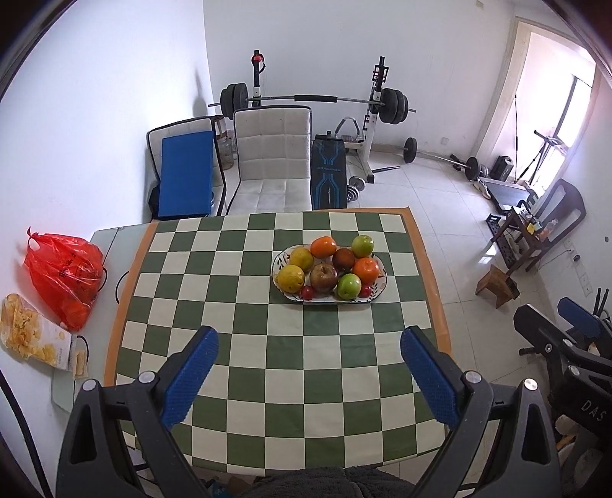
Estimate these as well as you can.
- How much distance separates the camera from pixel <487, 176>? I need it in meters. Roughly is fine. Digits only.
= 2.22
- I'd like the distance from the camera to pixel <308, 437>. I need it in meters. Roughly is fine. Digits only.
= 0.36
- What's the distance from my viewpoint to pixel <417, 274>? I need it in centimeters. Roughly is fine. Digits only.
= 58
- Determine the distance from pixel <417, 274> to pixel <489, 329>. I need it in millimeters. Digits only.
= 1183
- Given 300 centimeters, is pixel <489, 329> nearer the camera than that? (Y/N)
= Y
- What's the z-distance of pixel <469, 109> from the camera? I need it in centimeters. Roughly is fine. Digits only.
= 168
